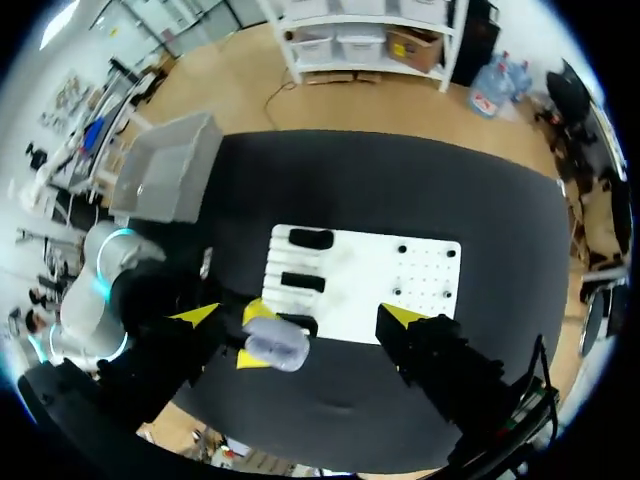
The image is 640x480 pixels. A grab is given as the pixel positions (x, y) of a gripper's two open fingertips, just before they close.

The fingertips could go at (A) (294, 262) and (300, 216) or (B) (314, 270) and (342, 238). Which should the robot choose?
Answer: A

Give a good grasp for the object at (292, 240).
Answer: [[311, 257], [315, 225]]

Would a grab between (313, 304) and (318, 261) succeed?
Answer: Yes

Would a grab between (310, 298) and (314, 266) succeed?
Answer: Yes

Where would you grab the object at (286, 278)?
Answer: [[304, 295], [308, 267]]

